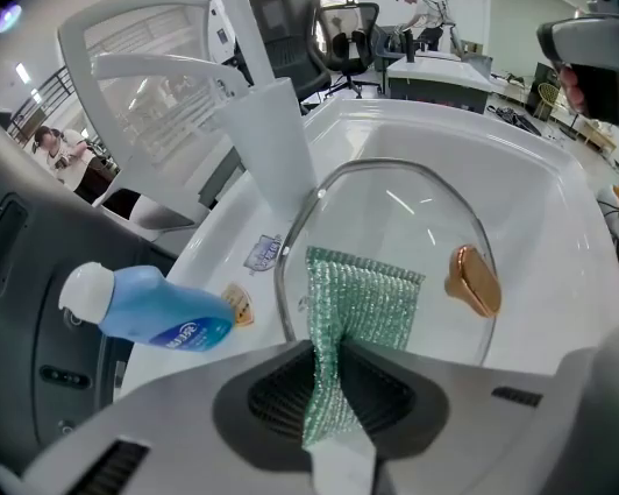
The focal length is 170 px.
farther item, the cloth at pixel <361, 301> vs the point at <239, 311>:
the point at <239, 311>
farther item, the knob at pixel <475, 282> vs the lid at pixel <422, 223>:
the lid
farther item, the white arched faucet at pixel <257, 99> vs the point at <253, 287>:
the point at <253, 287>
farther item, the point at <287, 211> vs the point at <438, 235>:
the point at <438, 235>
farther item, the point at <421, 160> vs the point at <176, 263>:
the point at <421, 160>
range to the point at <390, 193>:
281 millimetres
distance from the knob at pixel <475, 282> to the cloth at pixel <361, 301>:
89 millimetres
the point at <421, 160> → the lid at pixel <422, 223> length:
109 millimetres
